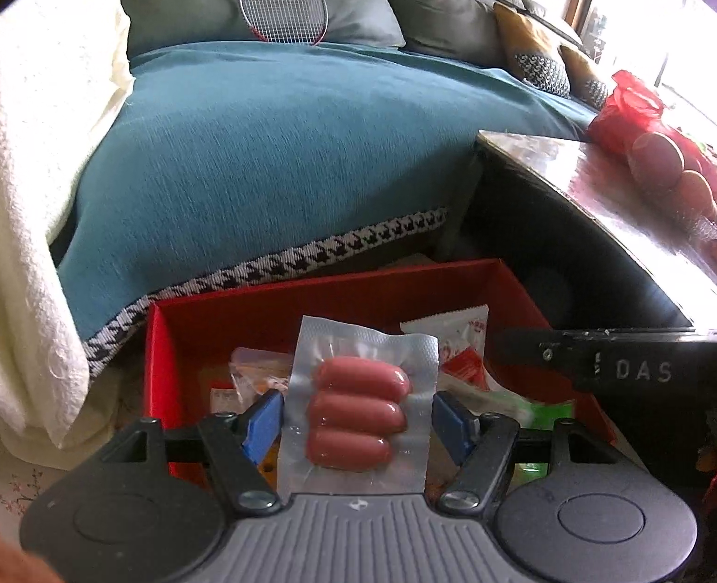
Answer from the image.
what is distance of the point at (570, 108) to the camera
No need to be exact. 75 cm
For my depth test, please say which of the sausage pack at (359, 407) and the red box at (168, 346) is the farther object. the red box
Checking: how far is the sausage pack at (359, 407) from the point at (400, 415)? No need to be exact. 2 cm
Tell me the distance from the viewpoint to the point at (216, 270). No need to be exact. 22 cm
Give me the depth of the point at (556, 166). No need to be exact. 30 cm
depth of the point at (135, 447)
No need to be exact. 7 cm
